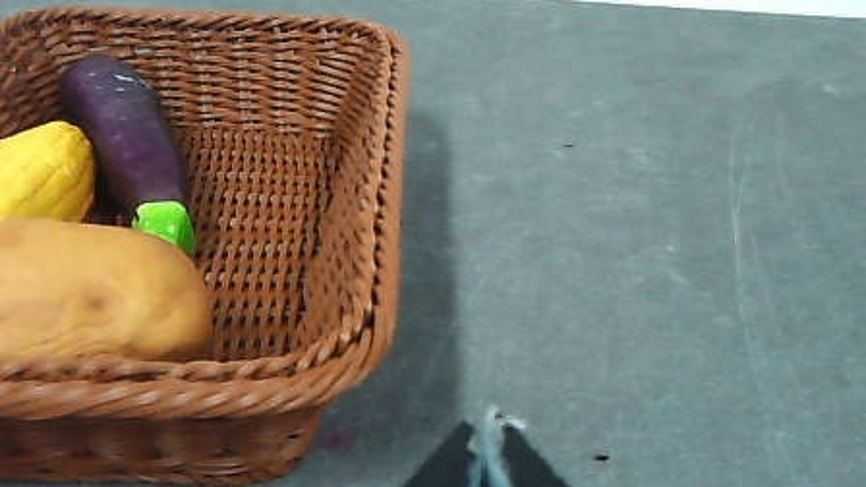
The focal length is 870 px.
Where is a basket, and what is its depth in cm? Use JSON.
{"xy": [283, 109], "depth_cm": 44.9}
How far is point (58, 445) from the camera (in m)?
0.245
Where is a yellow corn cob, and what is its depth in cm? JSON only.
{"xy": [35, 172], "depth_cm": 32.2}
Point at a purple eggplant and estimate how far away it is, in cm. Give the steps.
Position in the image: (107, 99)
Edge pixels: (103, 174), (170, 135)
Size in pixels = √((170 − 103)² + (174 − 135)²) = 78 px
Physical size ≈ 3.1 cm
Depth = focal length × physical size / size in pixels = 870 × 3.1 / 78 = 34.6 cm
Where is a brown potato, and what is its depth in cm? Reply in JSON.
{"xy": [8, 288], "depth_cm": 23.6}
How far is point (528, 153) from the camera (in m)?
0.482
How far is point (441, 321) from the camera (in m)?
0.352
